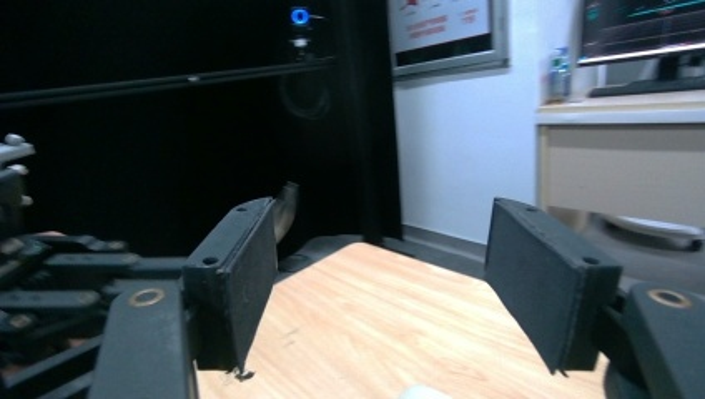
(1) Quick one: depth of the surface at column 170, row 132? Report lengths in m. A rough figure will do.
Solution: 1.32
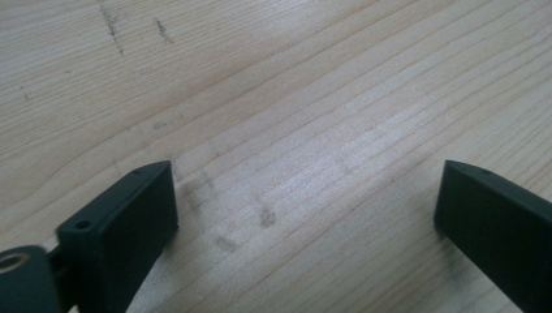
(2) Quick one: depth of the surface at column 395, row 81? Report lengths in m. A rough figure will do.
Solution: 0.12
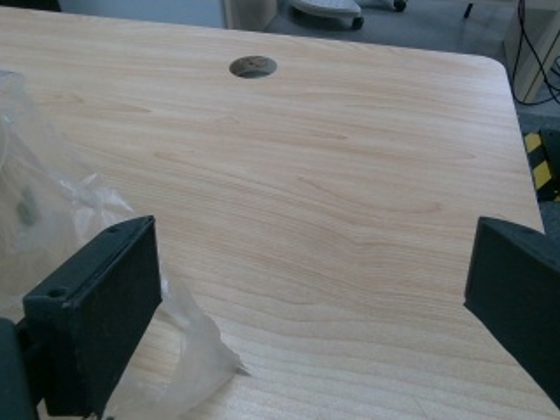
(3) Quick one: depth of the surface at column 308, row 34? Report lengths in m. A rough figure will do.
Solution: 1.78
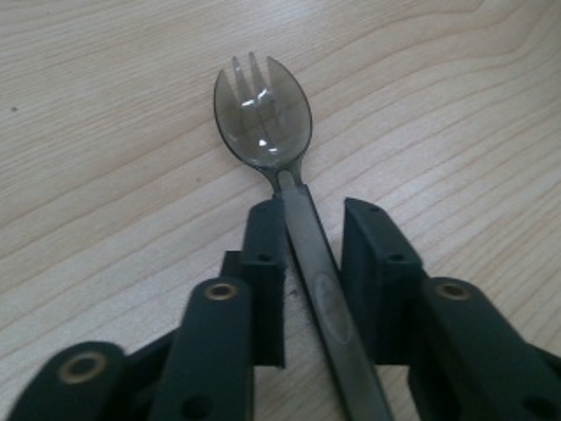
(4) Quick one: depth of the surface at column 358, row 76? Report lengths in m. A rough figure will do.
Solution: 0.14
